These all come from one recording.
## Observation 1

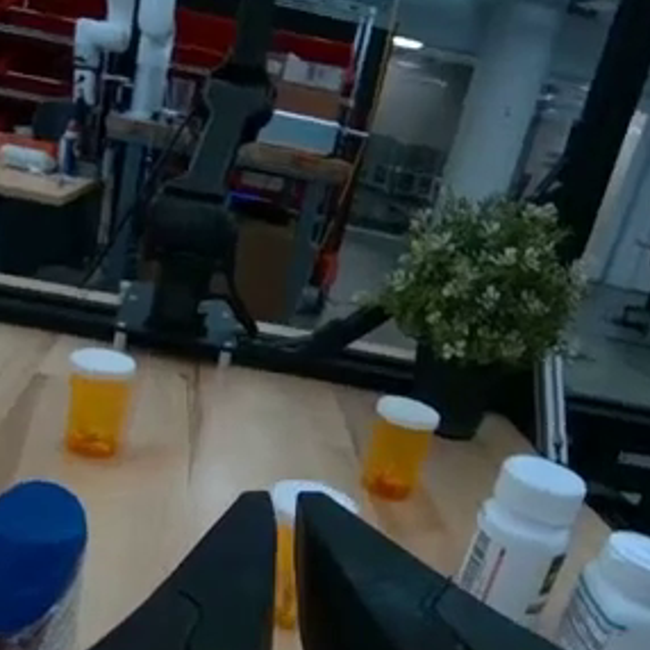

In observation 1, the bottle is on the right.
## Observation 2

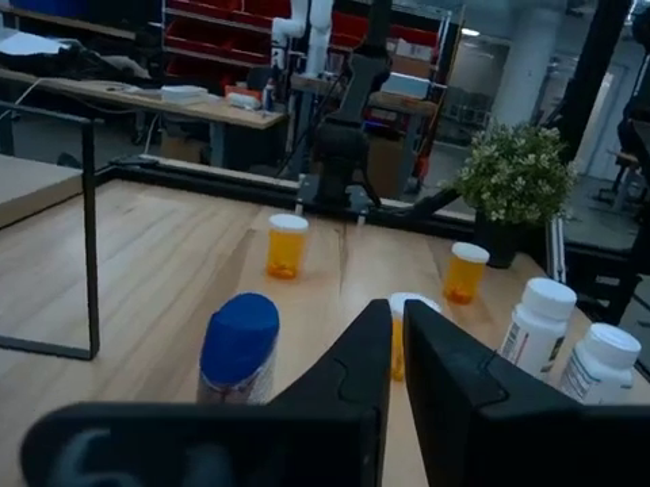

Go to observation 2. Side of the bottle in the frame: right.
